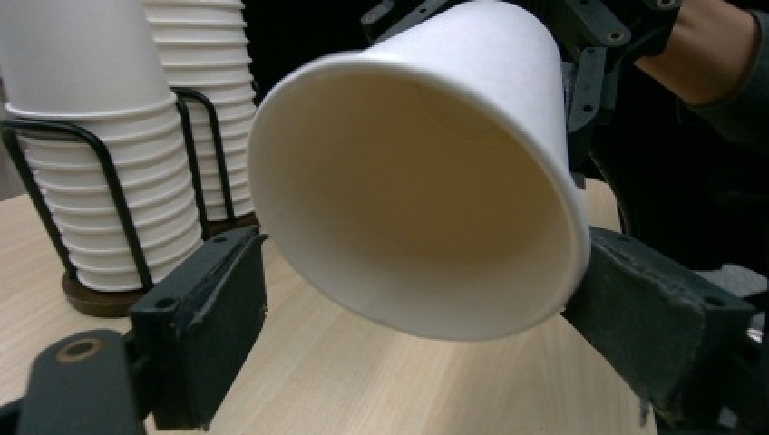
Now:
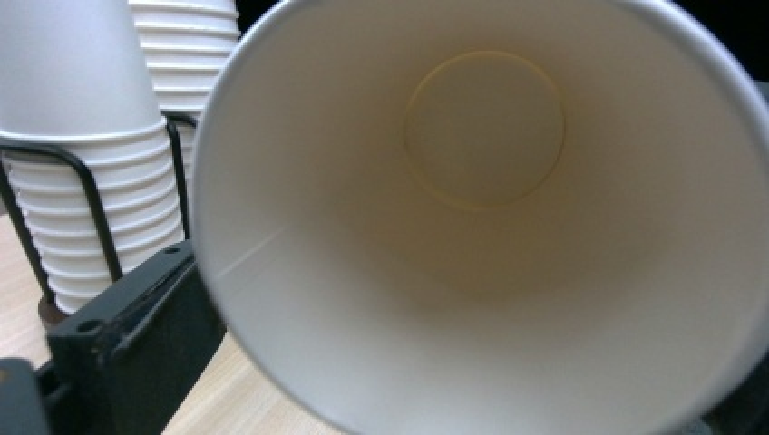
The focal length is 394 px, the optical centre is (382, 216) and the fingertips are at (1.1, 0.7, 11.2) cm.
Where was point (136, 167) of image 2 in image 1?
[150, 143]
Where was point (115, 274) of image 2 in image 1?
[135, 249]
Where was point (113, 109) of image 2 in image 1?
[125, 87]
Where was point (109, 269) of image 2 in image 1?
[129, 244]
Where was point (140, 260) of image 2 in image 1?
[159, 235]
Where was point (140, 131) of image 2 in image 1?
[151, 107]
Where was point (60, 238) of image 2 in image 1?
[80, 215]
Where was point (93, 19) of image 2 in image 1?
out of view
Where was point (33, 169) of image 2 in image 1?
[50, 147]
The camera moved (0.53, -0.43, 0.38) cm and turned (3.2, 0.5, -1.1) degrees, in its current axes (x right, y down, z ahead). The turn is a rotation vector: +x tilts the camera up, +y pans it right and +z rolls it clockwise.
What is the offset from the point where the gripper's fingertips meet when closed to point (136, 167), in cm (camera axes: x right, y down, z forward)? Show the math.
In image 1: (150, 143)
Lens distortion: small
Without the rotation = (150, 143) rotated by (-3.2, -0.5, 1.1) degrees = (149, 161)
Shift in x = 149 − 136 = 13 px
Pixels from centre = 149 − 382 = -233 px
Depth = (focal length × move right − pixels from centre × move ahead) / shift = (394 × 0.53 − (-233) × 0.38) / 13 = (208.82 − (-88.54)) / 13 = 297.36 / 13 = 22.9 cm
Right of the camera = (x − centre x) × depth / focal length = (136 − 382) × 22.9 / 394 = -14.3 cm
Down from the camera = (y − centre y) × depth / focal length = (167 − 216) × 22.9 / 394 = -2.8 cm
Offset = (right, down, depth) − fingertips = (-14.3, -2.8, 22.9) − (1.1, 0.7, 11.2) = (-15.4, -3.5, 11.7) cm
Between the fingers? no
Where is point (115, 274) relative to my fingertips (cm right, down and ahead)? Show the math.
In image 1: (135, 249)
Lens distortion: small
Without the rotation = (135, 249) rotated by (-3.2, -0.5, 1.1) degrees = (128, 267)
Shift in x = 128 − 115 = 13 px
Pixels from centre = 128 − 382 = -254 px
Depth = (focal length × move right − pixels from centre × move ahead) / shift = (394 × 0.53 − (-254) × 0.38) / 13 = (208.82 − (-96.52)) / 13 = 305.34 / 13 = 23.5 cm
Right of the camera ≈ -16.1 cm
Down from the camera ≈ 3.5 cm
Offset = (right, down, depth) − fingertips = (-16.1, 3.5, 23.5) − (1.1, 0.7, 11.2) = (-17.2, 2.8, 12.3) cm
Between the fingers? no
